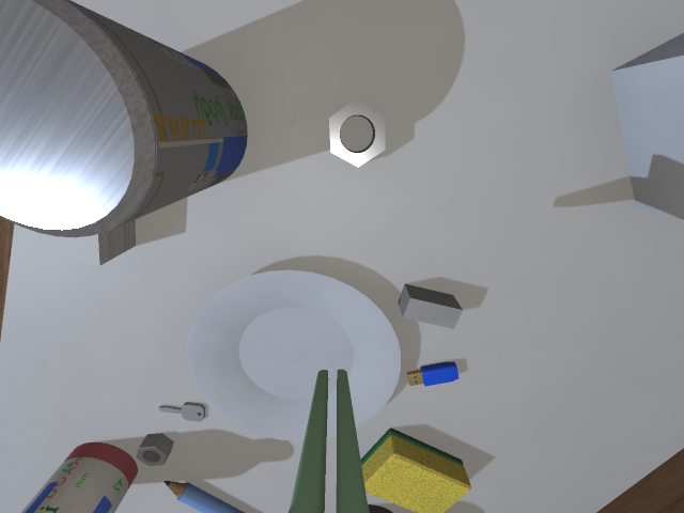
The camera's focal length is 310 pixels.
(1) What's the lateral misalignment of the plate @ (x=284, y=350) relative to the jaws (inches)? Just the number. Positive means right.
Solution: -1.6
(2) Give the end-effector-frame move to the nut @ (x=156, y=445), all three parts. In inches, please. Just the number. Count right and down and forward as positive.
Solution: -6.5, 7.4, 4.2
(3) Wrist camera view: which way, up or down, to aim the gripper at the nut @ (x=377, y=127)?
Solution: up
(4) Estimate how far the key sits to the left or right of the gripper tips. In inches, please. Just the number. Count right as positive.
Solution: -5.3
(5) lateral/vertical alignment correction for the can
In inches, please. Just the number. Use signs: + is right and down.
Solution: -2.6, -3.3
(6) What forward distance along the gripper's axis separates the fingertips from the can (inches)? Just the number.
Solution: 0.6
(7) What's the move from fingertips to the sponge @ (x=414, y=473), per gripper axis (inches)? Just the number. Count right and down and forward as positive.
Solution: 2.7, 7.9, 3.4
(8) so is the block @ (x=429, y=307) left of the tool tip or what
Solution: No
